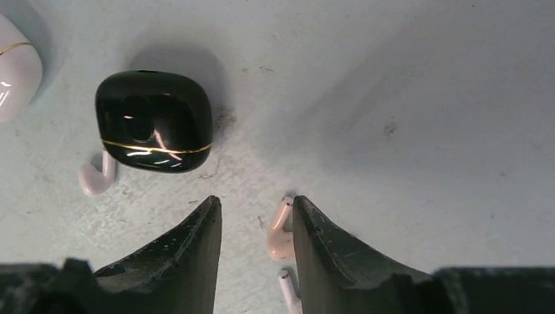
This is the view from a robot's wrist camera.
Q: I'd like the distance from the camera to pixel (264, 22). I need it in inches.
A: 5.6 in
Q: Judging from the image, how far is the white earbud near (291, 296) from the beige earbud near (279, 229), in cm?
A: 4.1 cm
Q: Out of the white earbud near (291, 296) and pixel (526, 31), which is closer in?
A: pixel (526, 31)
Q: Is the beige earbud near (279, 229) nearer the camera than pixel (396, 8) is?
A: no
